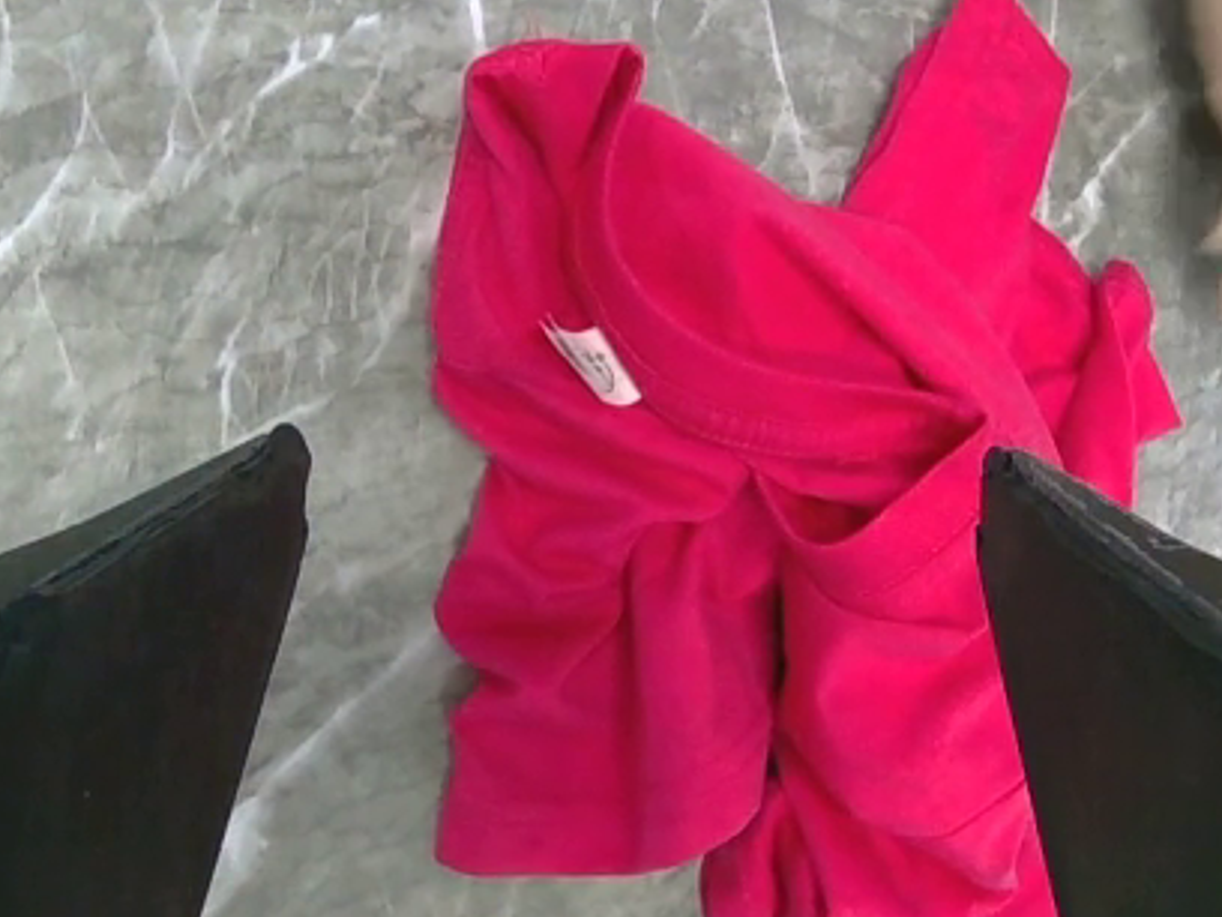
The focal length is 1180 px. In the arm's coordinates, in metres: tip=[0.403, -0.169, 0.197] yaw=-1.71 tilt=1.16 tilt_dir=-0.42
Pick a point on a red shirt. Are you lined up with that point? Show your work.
Red shirt: pixel (738, 394)
Going straight down, the gripper lands at: (280, 508)
Error right in the picture ≈ 0.103 m
Error up in the picture ≈ 0.033 m
Picture right, in the arm's axes = (cos(yaw), sin(yaw)) = (cos(-1.71), sin(-1.71)) = (-0.139, -0.990)
Picture up, in the arm's axes = (-sin(yaw), cos(yaw)) = (0.990, -0.139)
Move = error right × picture right + error up × picture up = 0.103 × (-0.139, -0.990) + 0.033 × (0.990, -0.139) = (0.018, -0.107) m
Target = tip + move = (0.403, -0.169) + (0.018, -0.107) = (0.421, -0.276) m
Distance to move = √(0.018² + (-0.107)²) = 0.109 m
Lined up (within 0.02 m)? 0.109 ≥ 0.02, so no
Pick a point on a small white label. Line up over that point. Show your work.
Small white label: pixel (591, 358)
Going straight down, the gripper lands at: (280, 508)
Error right in the picture ≈ 0.071 m
Error up in the picture ≈ 0.042 m
Picture right, in the arm's axes = (cos(yaw), sin(yaw)) = (cos(-1.71), sin(-1.71)) = (-0.139, -0.990)
Picture up, in the arm's axes = (-sin(yaw), cos(yaw)) = (0.990, -0.139)
Move = error right × picture right + error up × picture up = 0.071 × (-0.139, -0.990) + 0.042 × (0.990, -0.139) = (0.032, -0.076) m
Target = tip + move = (0.403, -0.169) + (0.032, -0.076) = (0.435, -0.245) m
Distance to move = √(0.032² + (-0.076)²) = 0.082 m
Lined up to begin with (within 0.02 m)? 0.082 ≥ 0.02, so no
